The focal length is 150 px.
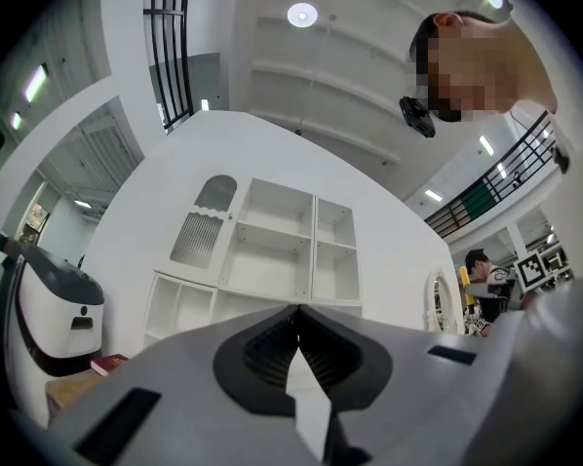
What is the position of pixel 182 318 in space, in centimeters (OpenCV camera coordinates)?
(-61.6, 48.0, 65.4)

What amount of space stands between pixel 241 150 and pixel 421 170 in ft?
19.117

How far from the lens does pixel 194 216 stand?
62.5 cm

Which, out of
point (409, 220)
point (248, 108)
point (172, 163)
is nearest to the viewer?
point (172, 163)

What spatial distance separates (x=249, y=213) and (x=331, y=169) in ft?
3.550

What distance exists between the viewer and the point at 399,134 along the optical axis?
3673 millimetres

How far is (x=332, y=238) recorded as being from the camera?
1.091m

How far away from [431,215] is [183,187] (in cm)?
574.9

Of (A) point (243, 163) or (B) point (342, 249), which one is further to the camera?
(A) point (243, 163)

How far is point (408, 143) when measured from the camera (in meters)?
3.793

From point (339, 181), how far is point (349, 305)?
121.5cm

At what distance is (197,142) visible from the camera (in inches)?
52.41

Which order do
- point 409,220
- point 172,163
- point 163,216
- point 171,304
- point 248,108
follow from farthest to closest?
point 248,108, point 409,220, point 172,163, point 163,216, point 171,304

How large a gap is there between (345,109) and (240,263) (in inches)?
201.60

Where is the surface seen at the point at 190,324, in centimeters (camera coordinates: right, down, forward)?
(-56.7, 50.9, 65.3)

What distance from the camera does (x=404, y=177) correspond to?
446.7 centimetres

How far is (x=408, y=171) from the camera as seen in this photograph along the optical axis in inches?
168.19

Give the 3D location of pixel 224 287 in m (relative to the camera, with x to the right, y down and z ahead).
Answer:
(-0.272, 0.220, 0.549)

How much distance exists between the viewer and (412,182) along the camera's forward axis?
13.917 feet

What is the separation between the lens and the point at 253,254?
88.0cm

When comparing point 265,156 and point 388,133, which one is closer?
point 265,156

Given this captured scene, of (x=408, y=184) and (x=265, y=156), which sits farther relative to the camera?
(x=408, y=184)

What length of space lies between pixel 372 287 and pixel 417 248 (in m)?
0.860
